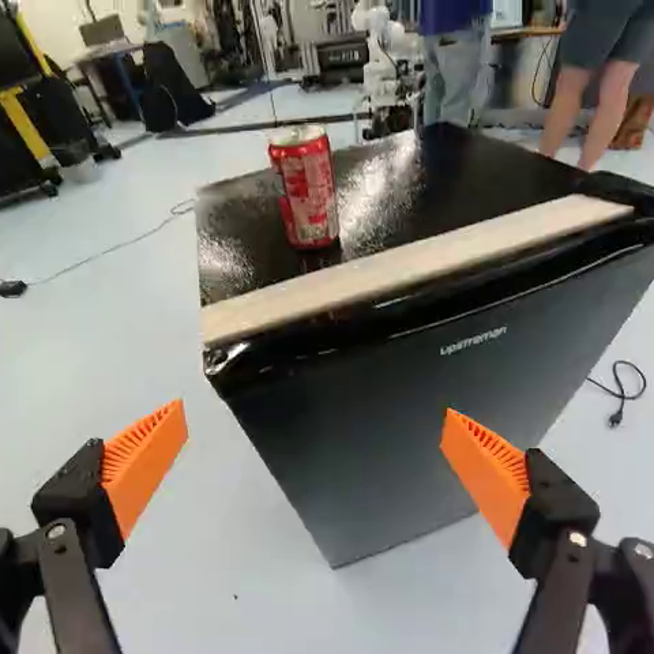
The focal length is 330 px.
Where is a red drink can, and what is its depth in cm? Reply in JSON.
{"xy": [305, 190], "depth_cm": 31.1}
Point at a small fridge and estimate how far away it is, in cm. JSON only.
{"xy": [399, 423], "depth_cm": 37.9}
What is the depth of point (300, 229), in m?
0.34
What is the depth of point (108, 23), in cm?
482.1
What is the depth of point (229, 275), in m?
0.34
